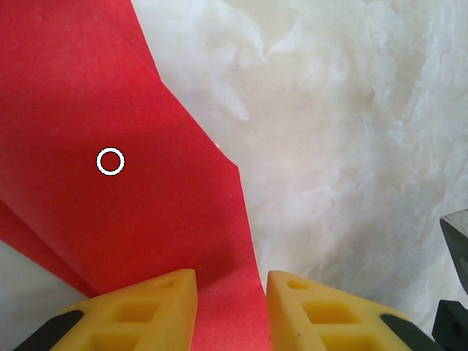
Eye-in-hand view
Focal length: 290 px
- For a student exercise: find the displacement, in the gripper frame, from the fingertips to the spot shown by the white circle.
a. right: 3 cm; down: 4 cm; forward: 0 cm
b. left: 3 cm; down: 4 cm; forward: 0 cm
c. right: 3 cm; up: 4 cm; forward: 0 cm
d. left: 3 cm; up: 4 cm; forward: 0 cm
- d.
